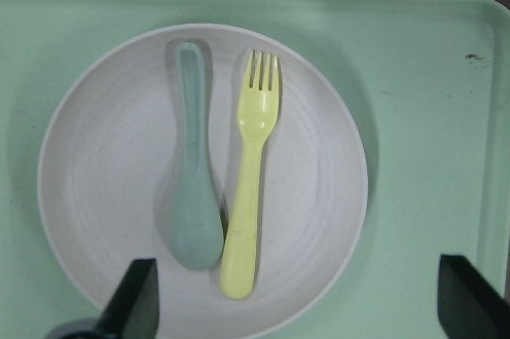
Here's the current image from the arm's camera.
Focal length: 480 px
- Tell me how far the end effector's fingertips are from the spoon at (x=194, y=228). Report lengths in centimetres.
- roughly 16.4 centimetres
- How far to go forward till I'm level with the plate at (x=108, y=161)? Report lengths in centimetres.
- roughly 14.8 centimetres
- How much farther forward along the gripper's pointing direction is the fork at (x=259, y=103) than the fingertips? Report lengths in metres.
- roughly 0.144 metres
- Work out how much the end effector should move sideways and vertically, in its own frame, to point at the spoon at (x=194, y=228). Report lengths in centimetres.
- left: 5.6 centimetres and down: 4.3 centimetres
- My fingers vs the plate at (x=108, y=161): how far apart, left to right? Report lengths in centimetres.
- left: 11.2 centimetres
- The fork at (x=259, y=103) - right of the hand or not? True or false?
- false
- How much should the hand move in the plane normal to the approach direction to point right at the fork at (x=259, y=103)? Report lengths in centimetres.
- left: 1.4 centimetres and up: 4.1 centimetres
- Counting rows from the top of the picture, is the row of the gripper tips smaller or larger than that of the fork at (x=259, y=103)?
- larger
